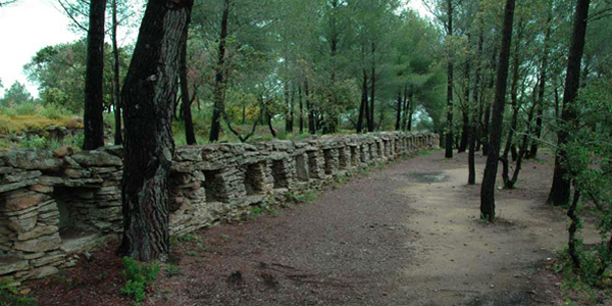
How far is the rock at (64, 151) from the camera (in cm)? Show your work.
Endpoints: (53, 154), (73, 149)
True span ≈ 24.4 cm
Span in pixels = √((73 − 53)² + (154 − 149)²) = 21 px
Focal length ≈ 380 px
Distance = focal length × true span / span in pixels = 380 × 24.4 / 21 = 441.5 cm
